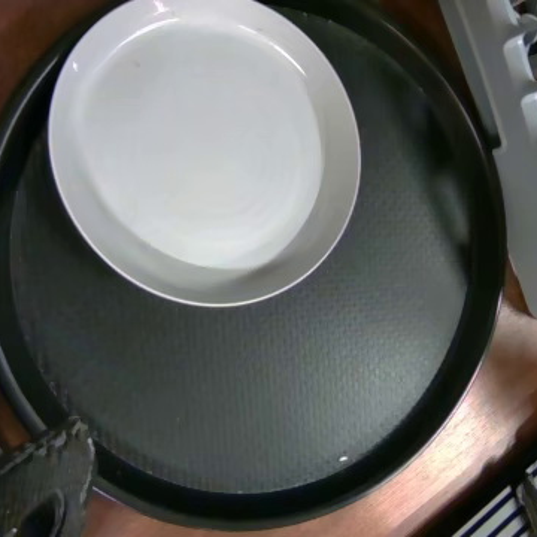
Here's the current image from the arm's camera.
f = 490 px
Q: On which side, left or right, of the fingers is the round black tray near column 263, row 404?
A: left
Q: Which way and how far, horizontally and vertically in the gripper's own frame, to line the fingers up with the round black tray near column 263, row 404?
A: Shift 1.8 in to the left and 6.2 in down.
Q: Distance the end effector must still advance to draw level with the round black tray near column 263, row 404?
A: 7.4 in along the approach axis.
